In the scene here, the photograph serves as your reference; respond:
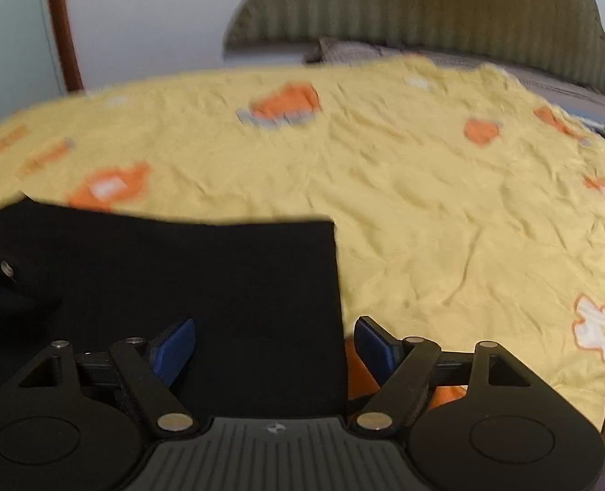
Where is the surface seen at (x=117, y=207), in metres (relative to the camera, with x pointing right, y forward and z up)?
(-0.151, 0.248, 0.031)

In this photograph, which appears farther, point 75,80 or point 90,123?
point 75,80

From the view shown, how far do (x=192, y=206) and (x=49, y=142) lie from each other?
1.179 ft

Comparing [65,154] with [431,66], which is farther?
[431,66]

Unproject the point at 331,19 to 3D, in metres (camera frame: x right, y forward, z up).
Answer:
(0.123, 1.069, 0.846)

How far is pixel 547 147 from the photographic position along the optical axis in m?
0.343

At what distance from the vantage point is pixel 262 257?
0.194m

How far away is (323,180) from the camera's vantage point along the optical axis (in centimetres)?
27.1

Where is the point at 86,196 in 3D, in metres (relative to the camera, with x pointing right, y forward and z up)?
(-0.197, 0.265, 0.046)

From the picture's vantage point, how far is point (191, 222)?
0.224 m

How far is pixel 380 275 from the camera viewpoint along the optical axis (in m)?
0.193

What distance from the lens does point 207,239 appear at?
0.675 ft

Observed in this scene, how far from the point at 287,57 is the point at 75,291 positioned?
1286mm

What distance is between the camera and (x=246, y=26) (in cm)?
108.5

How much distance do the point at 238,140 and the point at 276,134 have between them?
41 millimetres

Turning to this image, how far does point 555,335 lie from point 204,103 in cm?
48.6

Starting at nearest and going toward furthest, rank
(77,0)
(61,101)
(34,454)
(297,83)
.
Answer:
(34,454)
(297,83)
(61,101)
(77,0)

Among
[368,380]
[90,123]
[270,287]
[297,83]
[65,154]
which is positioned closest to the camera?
[368,380]

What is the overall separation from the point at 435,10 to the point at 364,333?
1.403 m

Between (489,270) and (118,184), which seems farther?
(118,184)

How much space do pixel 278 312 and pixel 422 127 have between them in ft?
0.994

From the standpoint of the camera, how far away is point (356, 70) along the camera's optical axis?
2.002 ft

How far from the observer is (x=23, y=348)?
0.138 m
